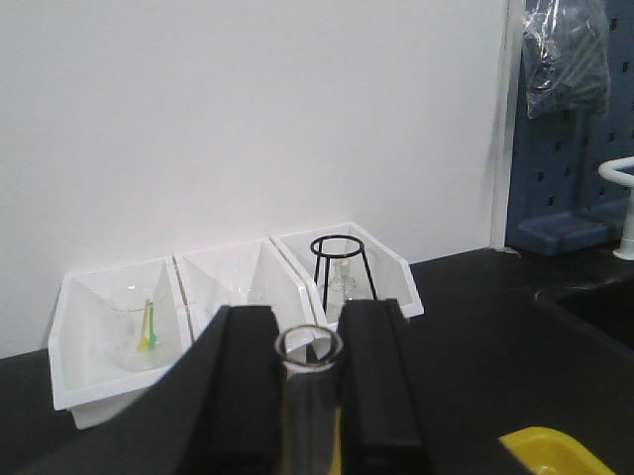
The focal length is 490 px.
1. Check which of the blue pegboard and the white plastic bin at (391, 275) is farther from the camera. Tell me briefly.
That would be the blue pegboard.
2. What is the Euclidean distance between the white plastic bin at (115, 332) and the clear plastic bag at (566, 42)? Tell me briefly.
roughly 0.865 metres
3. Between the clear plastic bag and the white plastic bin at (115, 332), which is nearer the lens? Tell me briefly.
the white plastic bin
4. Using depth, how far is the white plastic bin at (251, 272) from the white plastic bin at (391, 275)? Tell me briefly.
0.238 metres
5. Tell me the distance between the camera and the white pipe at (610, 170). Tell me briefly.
Depth: 0.810 metres.
